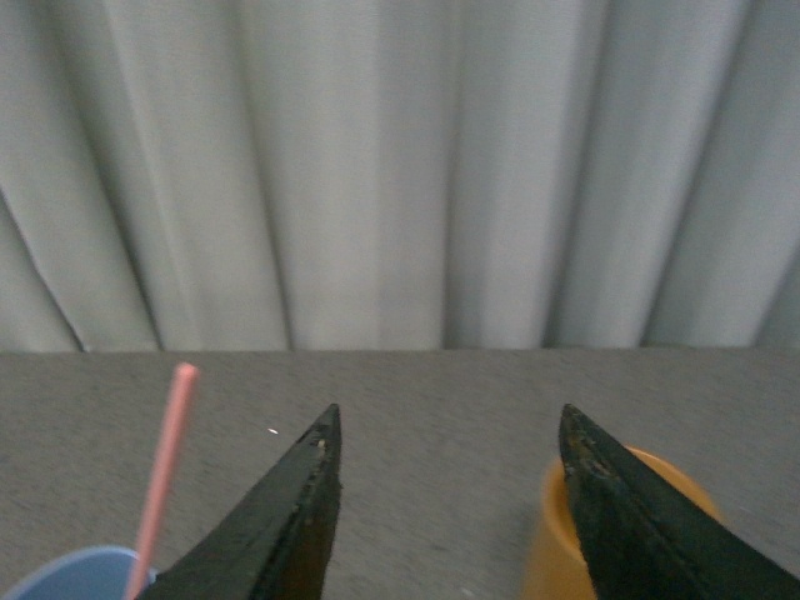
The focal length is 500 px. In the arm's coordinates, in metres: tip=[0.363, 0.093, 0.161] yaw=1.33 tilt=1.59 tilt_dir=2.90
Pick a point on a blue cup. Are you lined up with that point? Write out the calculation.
Blue cup: pixel (74, 575)
Spot straight below the gripper: below the picture
Gap right in the picture ≈ -0.176 m
Gap up in the picture ≈ 0.069 m
Picture right, in the arm's axes = (cos(yaw), sin(yaw)) = (cos(1.33), sin(1.33)) = (0.238, 0.971)
Picture up, in the arm's axes = (-sin(yaw), cos(yaw)) = (-0.971, 0.238)
Move = gap right * picture right + gap up * picture up = -0.176 * (0.238, 0.971) + 0.069 * (-0.971, 0.238) = (-0.109, -0.154) m
New position = tip + move = (0.363, 0.093) + (-0.109, -0.154) = (0.254, -0.061) m
Length of the move = sqrt((-0.109)^2 + (-0.154)^2) = 0.189 m
Lined up (within 0.02 m)? 0.189 >= 0.02, so no
